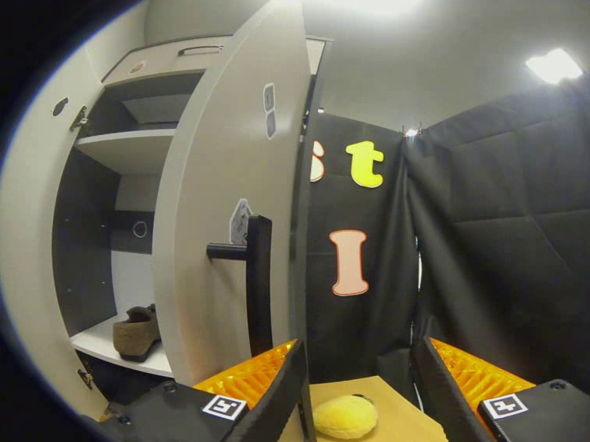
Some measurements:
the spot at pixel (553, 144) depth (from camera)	422 mm
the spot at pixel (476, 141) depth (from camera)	745 mm
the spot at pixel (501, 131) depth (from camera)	631 mm
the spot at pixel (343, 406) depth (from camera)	457 mm
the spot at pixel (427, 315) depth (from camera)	894 mm
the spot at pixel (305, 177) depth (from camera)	368 mm
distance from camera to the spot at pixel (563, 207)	388 mm
